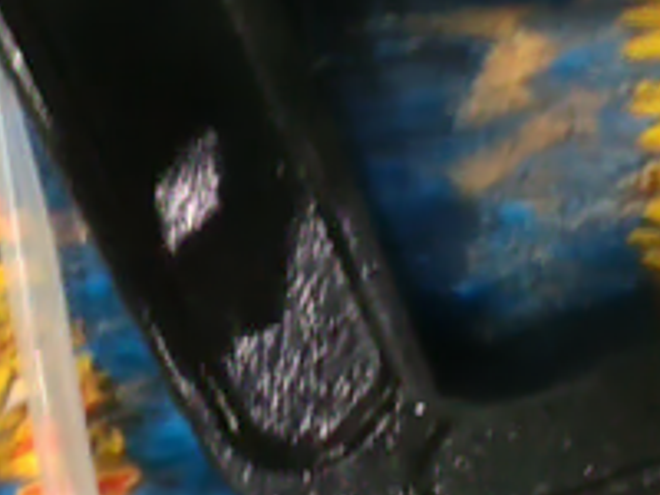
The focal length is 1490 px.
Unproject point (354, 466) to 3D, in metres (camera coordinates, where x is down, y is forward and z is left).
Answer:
(0.041, 0.284, -0.004)

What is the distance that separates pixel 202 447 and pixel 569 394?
0.221 ft

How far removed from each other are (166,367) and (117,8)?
6.8 centimetres

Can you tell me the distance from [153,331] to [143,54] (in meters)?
0.052

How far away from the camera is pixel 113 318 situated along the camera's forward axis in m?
0.271

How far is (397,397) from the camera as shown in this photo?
0.278 meters

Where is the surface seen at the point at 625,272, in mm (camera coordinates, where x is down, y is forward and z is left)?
(5, 292, -54)

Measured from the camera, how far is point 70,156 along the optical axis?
0.804 feet

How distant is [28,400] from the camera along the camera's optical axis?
10.72 inches

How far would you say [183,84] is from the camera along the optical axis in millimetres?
245

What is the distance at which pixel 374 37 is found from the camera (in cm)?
25.9

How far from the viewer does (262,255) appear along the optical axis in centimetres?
26.2

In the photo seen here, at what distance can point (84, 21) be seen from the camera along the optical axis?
0.779 ft

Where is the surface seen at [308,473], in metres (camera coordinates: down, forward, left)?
(0.042, 0.283, 0.004)

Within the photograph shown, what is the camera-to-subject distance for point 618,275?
0.959 feet

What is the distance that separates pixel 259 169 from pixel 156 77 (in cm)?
2.5

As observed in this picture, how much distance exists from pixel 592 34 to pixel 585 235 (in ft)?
0.129

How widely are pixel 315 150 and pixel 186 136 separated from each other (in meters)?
0.022
